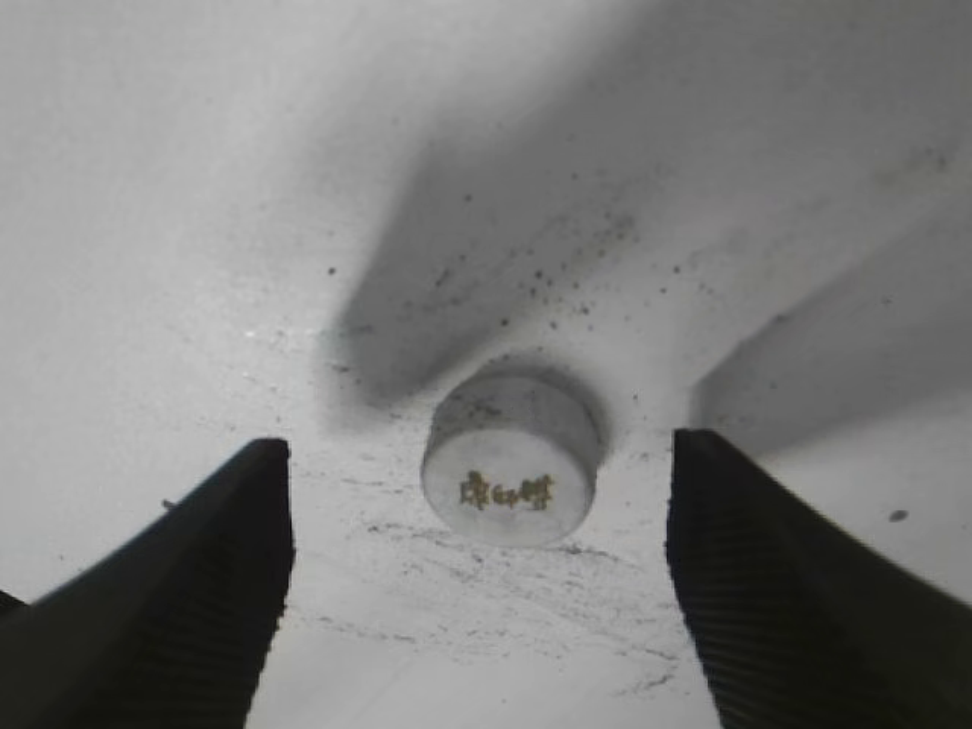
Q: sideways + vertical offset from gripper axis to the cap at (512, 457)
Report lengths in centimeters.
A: right by 0.5 cm, then up by 0.8 cm
